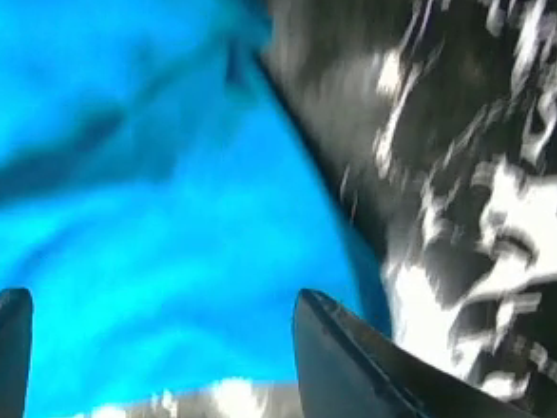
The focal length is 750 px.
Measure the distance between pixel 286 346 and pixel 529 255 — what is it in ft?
0.229

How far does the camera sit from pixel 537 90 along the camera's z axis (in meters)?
0.170

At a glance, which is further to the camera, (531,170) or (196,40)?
(531,170)

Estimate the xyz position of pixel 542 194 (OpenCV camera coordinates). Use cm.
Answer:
(6.2, -0.3, 18.8)

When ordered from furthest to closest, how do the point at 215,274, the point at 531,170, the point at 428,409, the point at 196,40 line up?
1. the point at 215,274
2. the point at 531,170
3. the point at 196,40
4. the point at 428,409

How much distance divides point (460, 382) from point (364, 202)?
0.098 meters

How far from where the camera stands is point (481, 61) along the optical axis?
0.546 ft

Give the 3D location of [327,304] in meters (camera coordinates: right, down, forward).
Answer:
(0.008, 0.017, 0.133)

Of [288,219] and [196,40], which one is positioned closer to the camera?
[196,40]

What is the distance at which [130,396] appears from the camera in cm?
24.8

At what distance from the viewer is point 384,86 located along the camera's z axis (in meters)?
0.173

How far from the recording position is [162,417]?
0.874 ft

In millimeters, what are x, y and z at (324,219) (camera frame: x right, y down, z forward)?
(11, 3, 191)

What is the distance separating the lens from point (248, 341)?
0.221 metres

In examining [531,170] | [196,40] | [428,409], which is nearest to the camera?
[428,409]

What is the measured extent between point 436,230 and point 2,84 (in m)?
0.115

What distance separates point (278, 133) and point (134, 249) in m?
0.056

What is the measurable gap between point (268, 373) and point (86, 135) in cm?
9.2

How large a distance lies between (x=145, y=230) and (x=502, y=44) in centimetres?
10.0

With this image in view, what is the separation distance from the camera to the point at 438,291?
212 mm

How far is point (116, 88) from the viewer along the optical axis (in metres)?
0.171

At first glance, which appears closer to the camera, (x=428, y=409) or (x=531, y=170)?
(x=428, y=409)

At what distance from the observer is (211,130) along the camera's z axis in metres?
0.178
